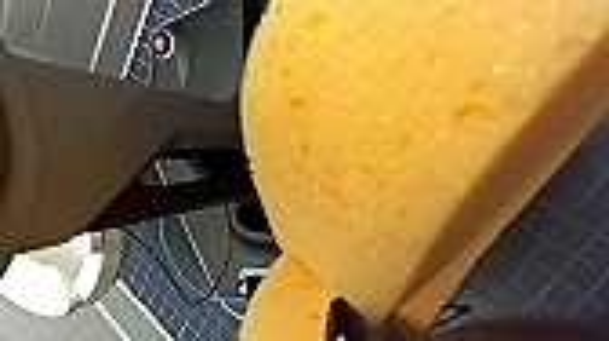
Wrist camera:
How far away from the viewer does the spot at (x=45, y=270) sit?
The distance between the lens and the spot at (x=45, y=270) is 56.3 centimeters.
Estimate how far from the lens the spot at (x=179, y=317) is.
The distance from the camera to the spot at (x=179, y=317) is 102.7 centimeters.
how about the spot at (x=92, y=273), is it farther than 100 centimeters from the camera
Nope
